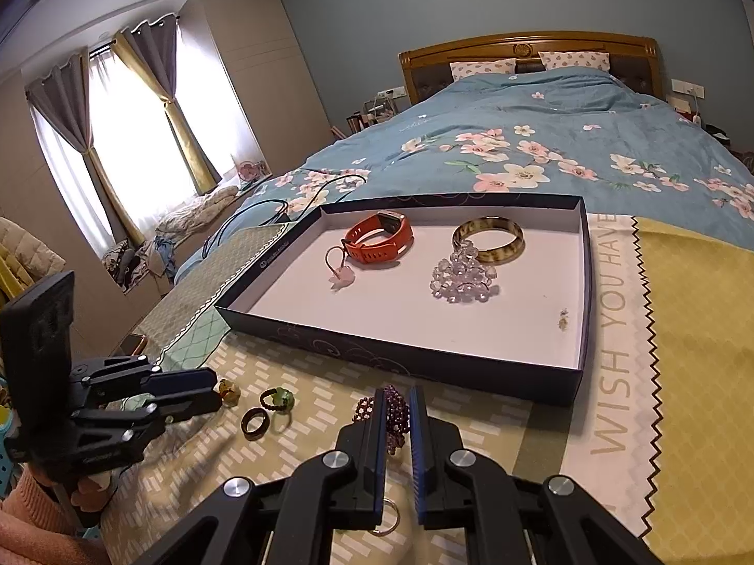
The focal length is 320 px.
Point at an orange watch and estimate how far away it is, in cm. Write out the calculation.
Position in the image: (394, 224)
Edge pixels: (349, 255), (409, 223)
Size in the image = sqrt((409 - 349)^2 + (255 - 223)^2) = 68 px
Actual size: about 6.3 cm
Depth = focal length * actual size / size in the image = 320 * 6.3 / 68 = 29.6 cm
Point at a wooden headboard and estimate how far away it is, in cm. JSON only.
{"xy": [426, 63], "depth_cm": 169.8}
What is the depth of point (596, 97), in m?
1.010
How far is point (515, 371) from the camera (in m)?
0.142
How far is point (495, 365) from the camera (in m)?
0.146
